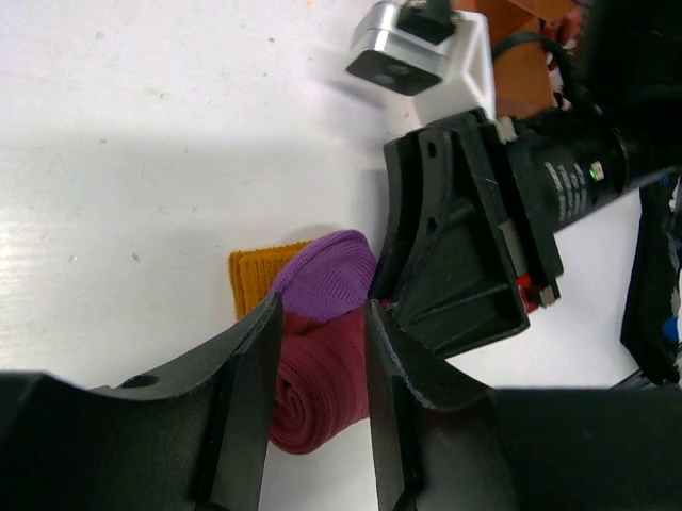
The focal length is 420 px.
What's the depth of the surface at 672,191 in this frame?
about 55 cm
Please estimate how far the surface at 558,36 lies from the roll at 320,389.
about 33 cm
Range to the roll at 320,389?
about 17 cm
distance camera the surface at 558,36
about 32 cm
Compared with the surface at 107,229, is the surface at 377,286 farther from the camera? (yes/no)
yes
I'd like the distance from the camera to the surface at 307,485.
about 20 cm
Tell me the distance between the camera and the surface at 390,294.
about 22 cm
